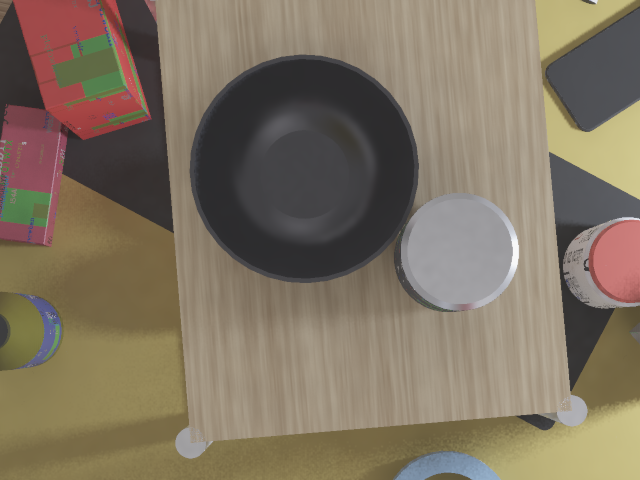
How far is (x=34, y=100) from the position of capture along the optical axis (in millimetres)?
1618

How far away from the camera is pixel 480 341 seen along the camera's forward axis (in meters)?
1.275

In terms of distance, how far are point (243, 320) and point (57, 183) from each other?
1.238ft

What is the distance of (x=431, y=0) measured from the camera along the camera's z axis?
1.286m

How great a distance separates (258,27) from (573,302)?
1.515ft

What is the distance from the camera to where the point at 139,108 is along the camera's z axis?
1531 mm

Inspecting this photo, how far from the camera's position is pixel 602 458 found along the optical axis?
63.15 inches

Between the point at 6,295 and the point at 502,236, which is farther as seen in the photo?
the point at 6,295

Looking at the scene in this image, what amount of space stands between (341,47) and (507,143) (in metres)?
0.131

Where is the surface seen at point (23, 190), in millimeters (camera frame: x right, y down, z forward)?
(-249, -42, 1571)

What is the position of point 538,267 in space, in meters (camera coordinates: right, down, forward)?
(0.149, 0.019, 1.278)

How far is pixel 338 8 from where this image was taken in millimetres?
1286

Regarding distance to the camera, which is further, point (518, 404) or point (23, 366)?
point (23, 366)

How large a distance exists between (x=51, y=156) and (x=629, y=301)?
495 mm

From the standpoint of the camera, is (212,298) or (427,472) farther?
(427,472)

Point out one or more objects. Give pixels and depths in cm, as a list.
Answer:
- box (30, 174): 157.2 cm
- bowl (304, 168): 127.7 cm

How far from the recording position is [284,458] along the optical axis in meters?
1.604

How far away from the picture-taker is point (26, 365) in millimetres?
1510
